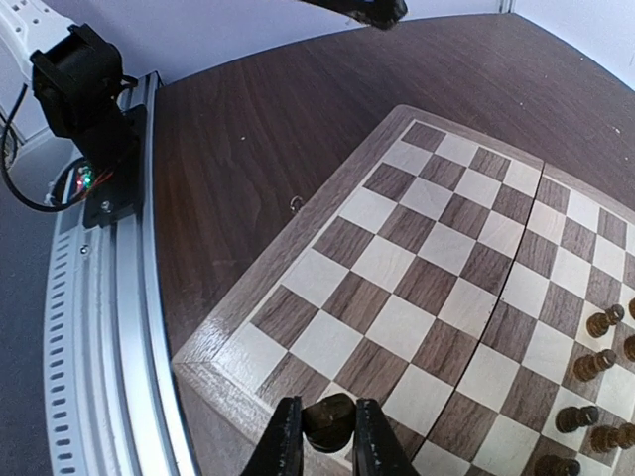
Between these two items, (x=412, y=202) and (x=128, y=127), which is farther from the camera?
(x=128, y=127)

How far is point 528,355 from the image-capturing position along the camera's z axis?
0.520ft

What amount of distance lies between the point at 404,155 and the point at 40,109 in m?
0.56

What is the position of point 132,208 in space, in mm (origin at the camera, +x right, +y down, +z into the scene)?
(-177, -25, 280)

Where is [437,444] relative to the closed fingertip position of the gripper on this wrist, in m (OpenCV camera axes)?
(0.056, 0.051, 0.048)

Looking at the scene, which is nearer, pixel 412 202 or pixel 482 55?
pixel 412 202

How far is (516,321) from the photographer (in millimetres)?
171

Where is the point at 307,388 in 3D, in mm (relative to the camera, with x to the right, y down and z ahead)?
(-8, 81, 166)

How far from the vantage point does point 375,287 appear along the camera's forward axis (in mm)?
196

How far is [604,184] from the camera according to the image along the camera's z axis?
0.821ft

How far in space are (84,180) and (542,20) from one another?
84.3 cm

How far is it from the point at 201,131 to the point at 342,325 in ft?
0.89

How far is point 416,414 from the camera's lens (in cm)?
15.1

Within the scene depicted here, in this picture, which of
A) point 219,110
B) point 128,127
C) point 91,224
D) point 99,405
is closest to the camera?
point 99,405

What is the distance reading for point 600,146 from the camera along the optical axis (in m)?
0.28

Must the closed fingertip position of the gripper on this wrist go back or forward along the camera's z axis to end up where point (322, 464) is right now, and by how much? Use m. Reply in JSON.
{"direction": "forward", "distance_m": 0.049}

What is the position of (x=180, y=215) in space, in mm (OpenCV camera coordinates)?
(-124, -17, 277)

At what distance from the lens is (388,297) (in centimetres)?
19.1

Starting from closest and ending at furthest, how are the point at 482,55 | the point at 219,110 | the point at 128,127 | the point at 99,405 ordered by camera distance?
the point at 99,405, the point at 128,127, the point at 219,110, the point at 482,55

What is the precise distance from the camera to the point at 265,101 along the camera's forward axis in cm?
36.2

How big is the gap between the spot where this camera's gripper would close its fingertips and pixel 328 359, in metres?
0.08

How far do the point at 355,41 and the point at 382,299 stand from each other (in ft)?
1.34

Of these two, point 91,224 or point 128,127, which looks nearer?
point 91,224

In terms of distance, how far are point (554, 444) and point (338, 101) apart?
0.35m

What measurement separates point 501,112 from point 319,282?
0.28 metres

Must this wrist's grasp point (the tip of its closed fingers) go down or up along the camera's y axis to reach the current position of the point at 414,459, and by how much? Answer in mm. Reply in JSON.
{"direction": "down", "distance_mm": 57}

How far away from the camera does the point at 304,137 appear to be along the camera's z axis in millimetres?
317
